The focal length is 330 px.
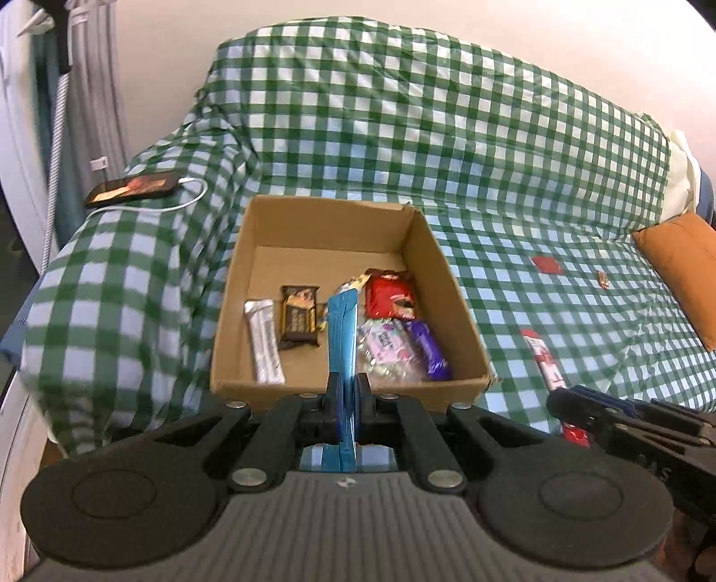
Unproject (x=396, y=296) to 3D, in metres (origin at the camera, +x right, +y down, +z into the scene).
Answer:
(0.074, -0.005, 0.515)

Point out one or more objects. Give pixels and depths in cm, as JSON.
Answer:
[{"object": "blue packet", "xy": [343, 340], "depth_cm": 14.8}, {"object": "checkered sofa", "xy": [448, 134], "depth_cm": 70.5}]

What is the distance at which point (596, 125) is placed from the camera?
0.67 m

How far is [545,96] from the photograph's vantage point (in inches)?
25.28

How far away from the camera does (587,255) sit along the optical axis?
2.469 ft

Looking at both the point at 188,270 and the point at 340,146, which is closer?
the point at 188,270

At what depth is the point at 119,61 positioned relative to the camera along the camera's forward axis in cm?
64.1

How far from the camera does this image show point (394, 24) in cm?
64.7

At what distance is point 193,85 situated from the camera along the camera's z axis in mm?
755

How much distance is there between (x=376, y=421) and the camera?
0.10m

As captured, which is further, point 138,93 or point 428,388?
point 138,93

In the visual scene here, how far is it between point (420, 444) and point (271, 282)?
465 millimetres

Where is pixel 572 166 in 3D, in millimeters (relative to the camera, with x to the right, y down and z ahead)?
(634, -377, 736)

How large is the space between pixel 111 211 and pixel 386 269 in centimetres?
46.1

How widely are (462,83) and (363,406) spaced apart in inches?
31.76

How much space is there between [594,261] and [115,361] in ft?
3.42

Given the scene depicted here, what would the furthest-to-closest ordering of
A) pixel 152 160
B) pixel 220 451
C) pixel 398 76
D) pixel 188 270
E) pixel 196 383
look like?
1. pixel 398 76
2. pixel 152 160
3. pixel 188 270
4. pixel 196 383
5. pixel 220 451

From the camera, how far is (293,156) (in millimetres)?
723
